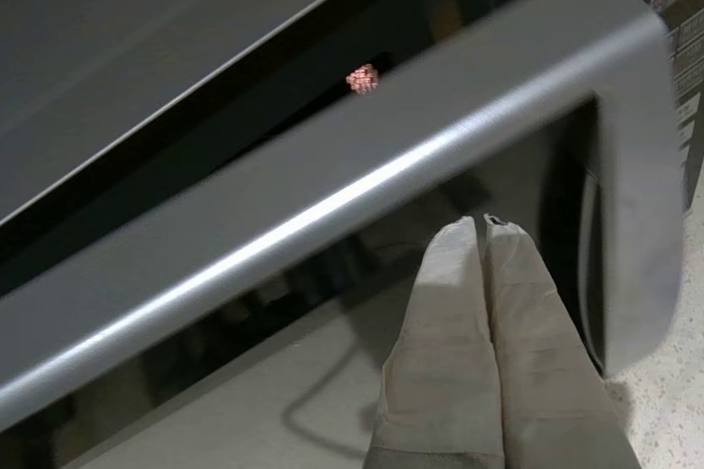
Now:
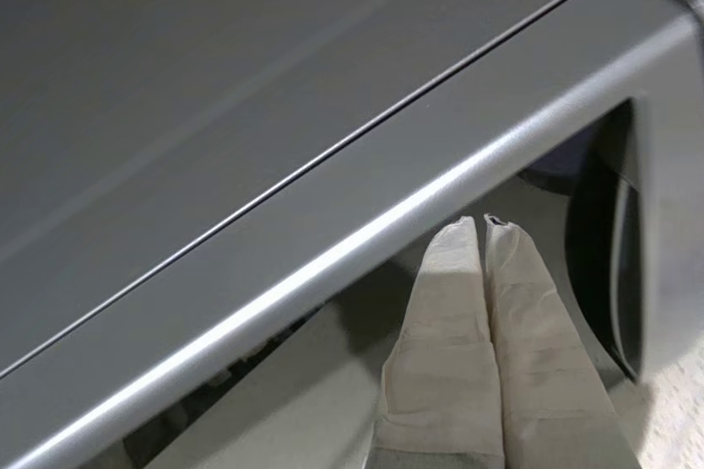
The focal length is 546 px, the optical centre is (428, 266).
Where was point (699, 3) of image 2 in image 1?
out of view
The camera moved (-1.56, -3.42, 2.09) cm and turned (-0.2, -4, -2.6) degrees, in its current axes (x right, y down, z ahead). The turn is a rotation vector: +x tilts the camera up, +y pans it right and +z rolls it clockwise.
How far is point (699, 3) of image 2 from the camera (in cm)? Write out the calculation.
In image 1: out of view, so can't triangulate
Depth by eye ~ 12.8 cm
